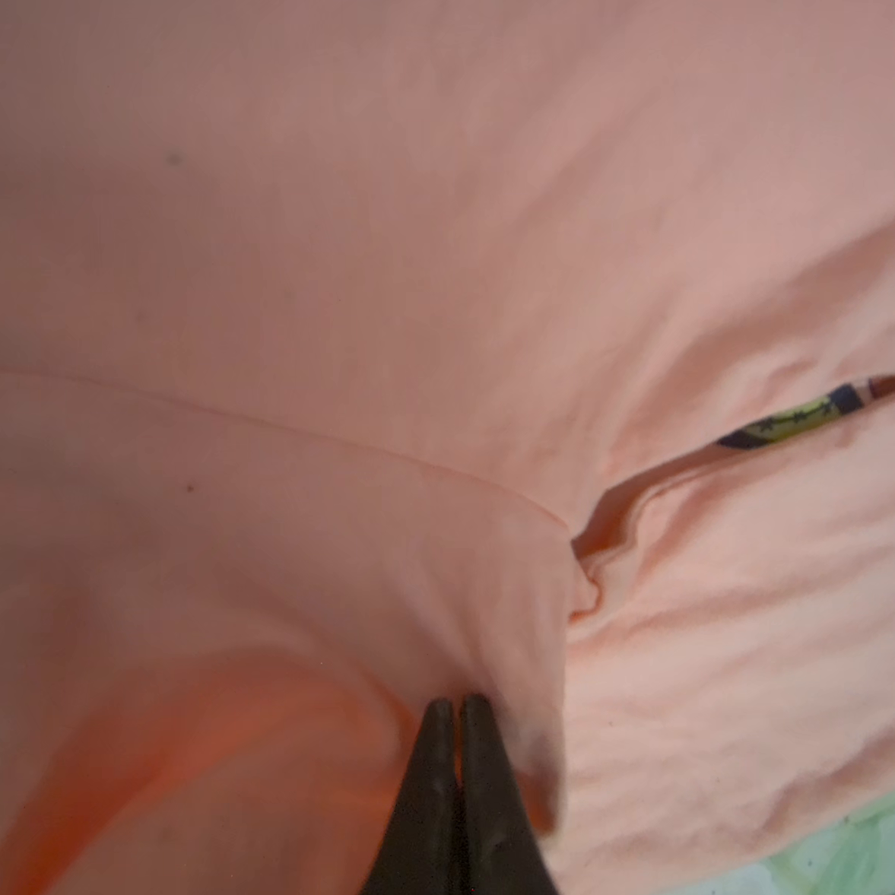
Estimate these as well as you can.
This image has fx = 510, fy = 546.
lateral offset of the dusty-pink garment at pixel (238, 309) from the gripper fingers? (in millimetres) Maybe 40 millimetres to the left.
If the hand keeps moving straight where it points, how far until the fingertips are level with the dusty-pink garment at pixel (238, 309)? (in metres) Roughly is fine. About 0.04 metres.
